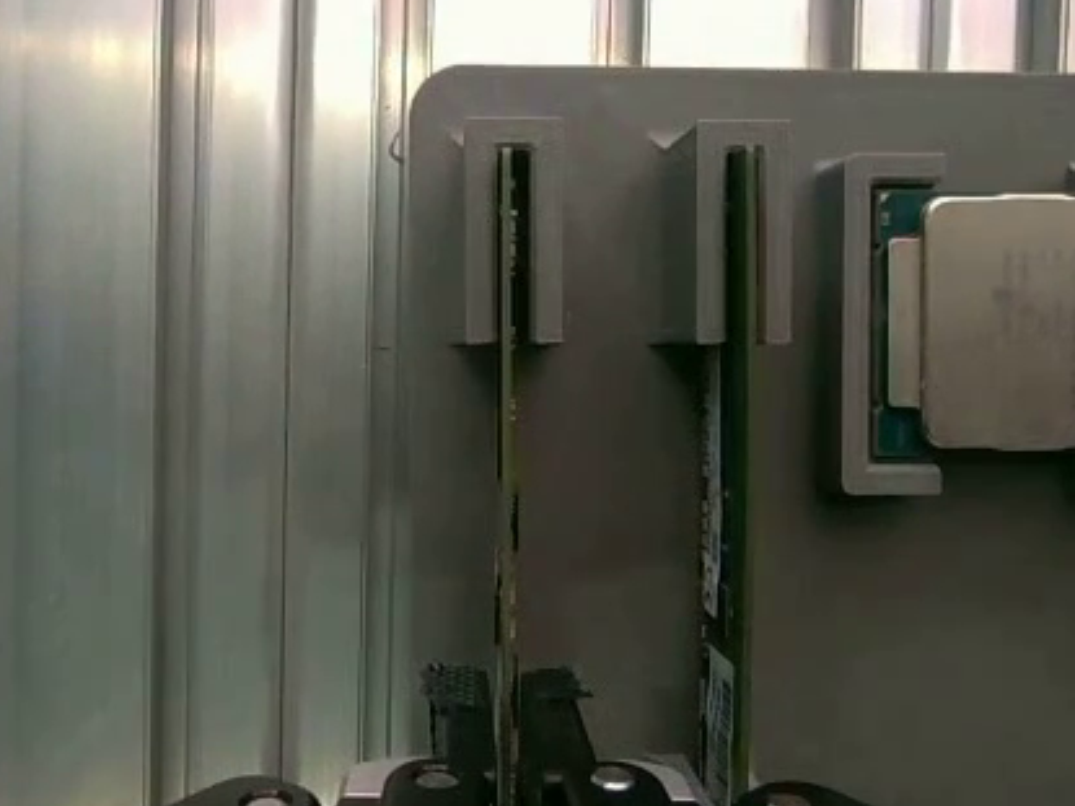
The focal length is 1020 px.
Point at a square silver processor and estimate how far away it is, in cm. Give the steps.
Pixel: (1029, 340)
Edges: (1032, 195), (1032, 449)
Apparent span = 449 - 195 = 254 px
Physical span: about 4.3 cm
Depth = focal length * physical span / apparent span = 1020 * 4.3 / 254 = 17.3 cm
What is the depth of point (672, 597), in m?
0.183
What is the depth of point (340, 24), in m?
0.187
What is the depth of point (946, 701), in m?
0.186
